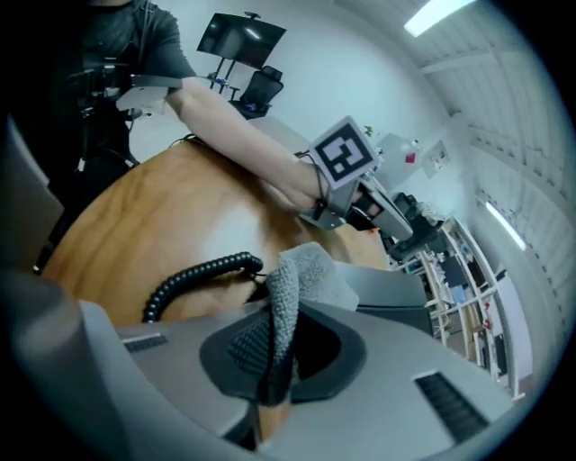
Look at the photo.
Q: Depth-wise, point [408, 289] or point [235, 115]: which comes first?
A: Point [408, 289].
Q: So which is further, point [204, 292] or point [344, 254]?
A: Point [344, 254].
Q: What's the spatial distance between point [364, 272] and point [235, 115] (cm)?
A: About 28.6cm.
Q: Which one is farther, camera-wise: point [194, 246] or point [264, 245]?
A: Point [264, 245].
